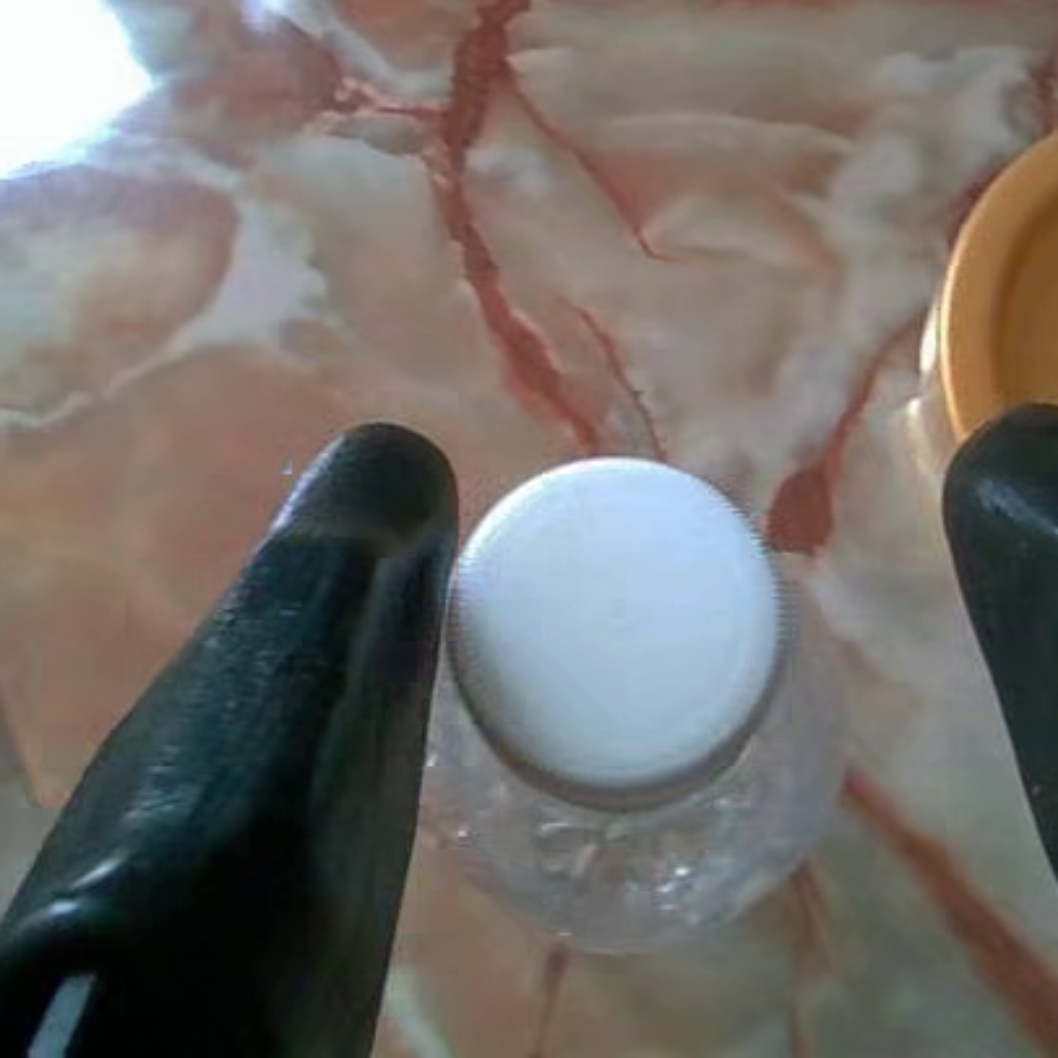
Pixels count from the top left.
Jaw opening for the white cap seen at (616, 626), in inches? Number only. 1.2
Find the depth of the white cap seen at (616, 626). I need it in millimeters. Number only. 94
